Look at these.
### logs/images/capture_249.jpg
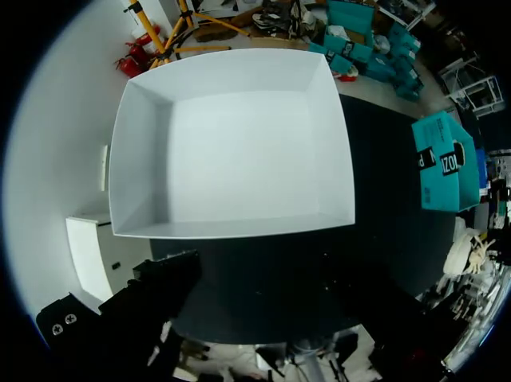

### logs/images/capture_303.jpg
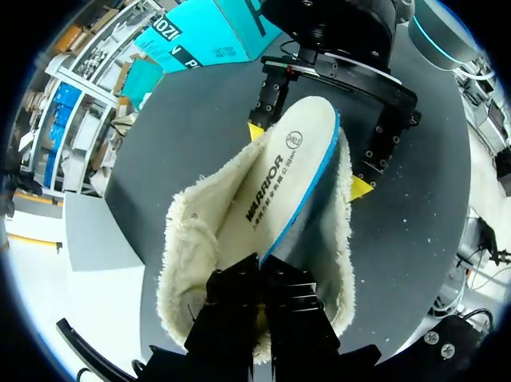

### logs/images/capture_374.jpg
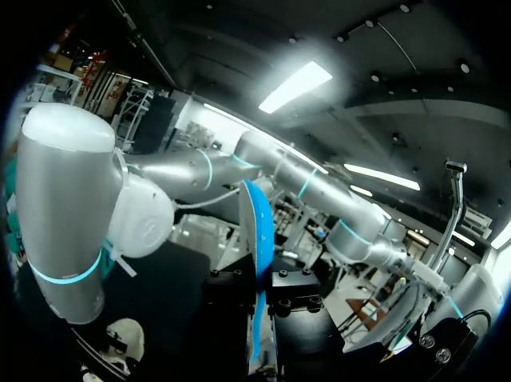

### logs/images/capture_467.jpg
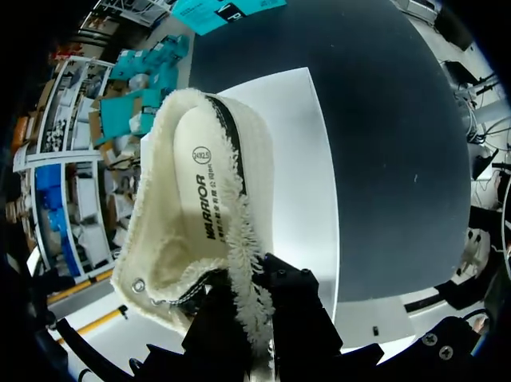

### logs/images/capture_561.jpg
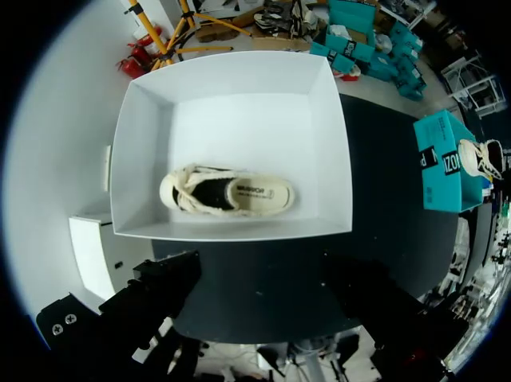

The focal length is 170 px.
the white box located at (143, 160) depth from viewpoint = 29.7 centimetres.
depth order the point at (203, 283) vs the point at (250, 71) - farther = The point at (203, 283).
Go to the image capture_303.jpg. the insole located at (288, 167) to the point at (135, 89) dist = 162.4 centimetres.
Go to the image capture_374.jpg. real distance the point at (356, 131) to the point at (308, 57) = 221.3 centimetres.
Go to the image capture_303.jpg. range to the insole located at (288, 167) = 10.3 centimetres.
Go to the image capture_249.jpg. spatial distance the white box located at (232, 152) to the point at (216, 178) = 6.4 centimetres.
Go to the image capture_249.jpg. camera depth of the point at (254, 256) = 34.4 centimetres.
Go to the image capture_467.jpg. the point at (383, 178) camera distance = 23.8 centimetres.
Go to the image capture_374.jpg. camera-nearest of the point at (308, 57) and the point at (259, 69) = The point at (308, 57).
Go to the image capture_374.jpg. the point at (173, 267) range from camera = 58.0 centimetres.
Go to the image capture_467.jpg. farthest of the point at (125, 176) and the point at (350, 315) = The point at (125, 176).
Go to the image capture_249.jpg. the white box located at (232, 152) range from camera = 33.9 centimetres.
